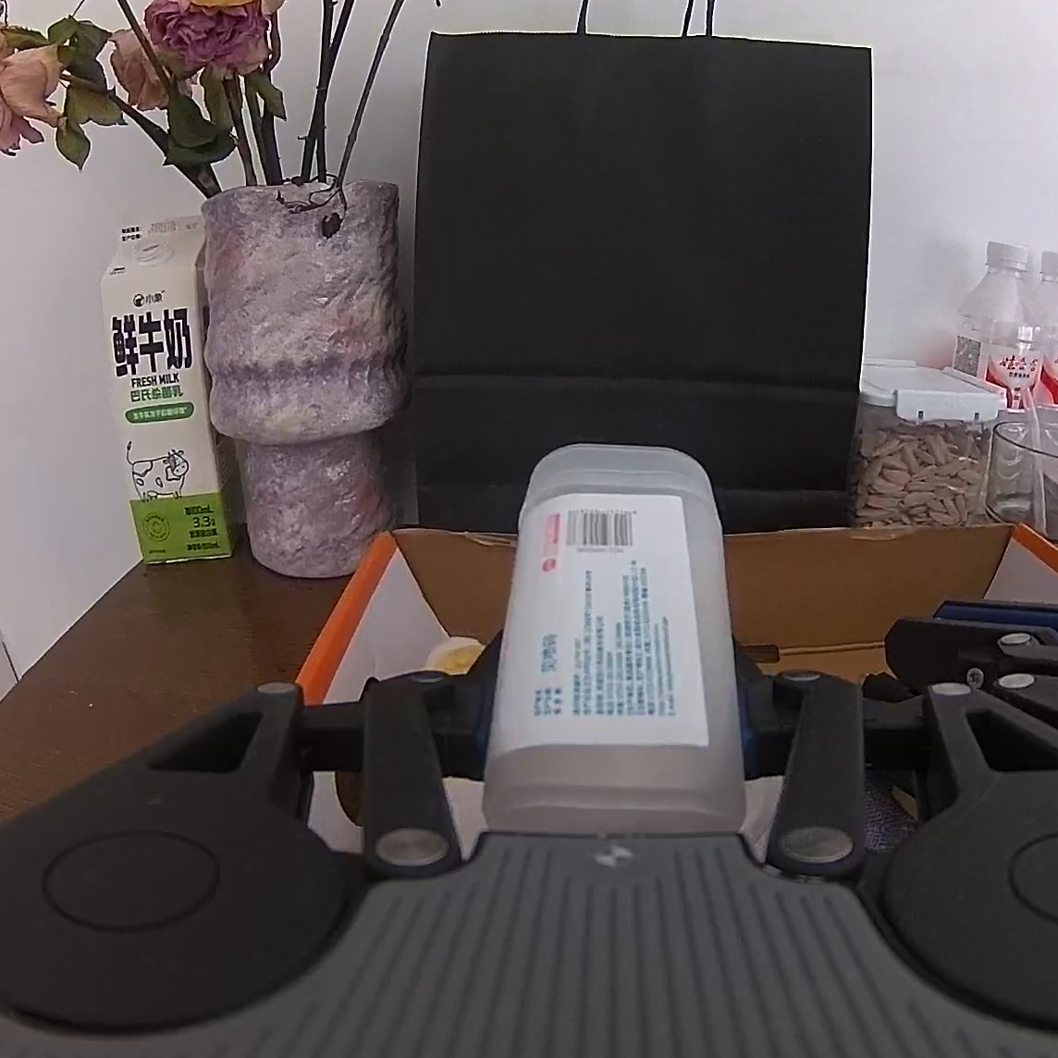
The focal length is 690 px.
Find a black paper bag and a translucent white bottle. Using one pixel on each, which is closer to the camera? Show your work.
Black paper bag: at (645, 220), depth ≈ 35.4 cm
Translucent white bottle: at (613, 705), depth ≈ 9.6 cm
Depths: 9.6 < 35.4
Answer: translucent white bottle
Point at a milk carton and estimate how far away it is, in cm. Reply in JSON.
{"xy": [151, 283], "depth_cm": 35.4}
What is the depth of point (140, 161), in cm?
40.7
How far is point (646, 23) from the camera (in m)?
0.408
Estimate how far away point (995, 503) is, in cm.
40.2
